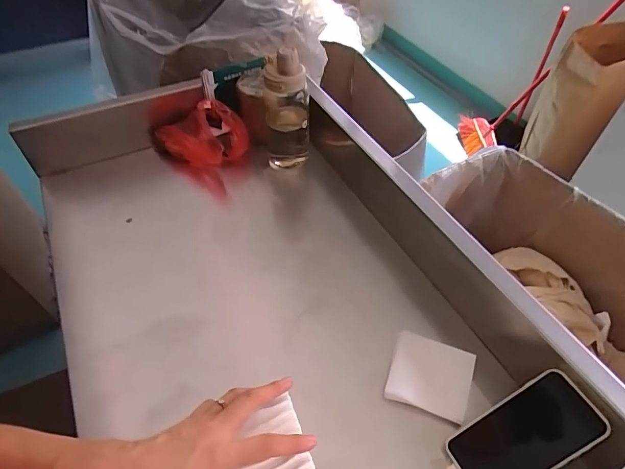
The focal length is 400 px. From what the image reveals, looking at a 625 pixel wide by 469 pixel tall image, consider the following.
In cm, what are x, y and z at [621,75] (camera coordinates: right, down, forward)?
(107.3, -55.0, 138.9)

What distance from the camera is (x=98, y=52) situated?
5.497ft

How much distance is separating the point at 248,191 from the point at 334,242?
0.718ft

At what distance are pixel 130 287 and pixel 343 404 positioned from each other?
13.84 inches

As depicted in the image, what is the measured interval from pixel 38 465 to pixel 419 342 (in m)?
0.414

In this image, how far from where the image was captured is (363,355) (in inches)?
20.35

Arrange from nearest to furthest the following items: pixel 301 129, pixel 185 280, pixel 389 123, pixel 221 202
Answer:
1. pixel 185 280
2. pixel 301 129
3. pixel 221 202
4. pixel 389 123

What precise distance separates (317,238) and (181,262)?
0.763 feet

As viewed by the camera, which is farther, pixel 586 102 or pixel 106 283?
pixel 586 102

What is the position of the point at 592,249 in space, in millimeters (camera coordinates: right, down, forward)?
(608, 33, 870)

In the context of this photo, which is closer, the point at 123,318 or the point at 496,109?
the point at 123,318

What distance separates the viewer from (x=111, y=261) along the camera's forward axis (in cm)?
62.0

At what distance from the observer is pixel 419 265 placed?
2.070 feet

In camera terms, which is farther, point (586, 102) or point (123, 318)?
point (586, 102)

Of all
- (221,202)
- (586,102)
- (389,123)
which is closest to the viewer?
(221,202)

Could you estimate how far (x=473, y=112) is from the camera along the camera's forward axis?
2.170 meters

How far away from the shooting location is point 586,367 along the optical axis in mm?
425

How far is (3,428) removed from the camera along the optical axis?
355mm

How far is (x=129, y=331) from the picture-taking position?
544 mm

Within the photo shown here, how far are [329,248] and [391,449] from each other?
1.050 feet

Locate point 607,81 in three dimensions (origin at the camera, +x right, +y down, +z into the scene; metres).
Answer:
(1.044, -0.540, 1.413)

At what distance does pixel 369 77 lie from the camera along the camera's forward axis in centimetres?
133.4

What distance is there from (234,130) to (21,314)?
41.34 inches
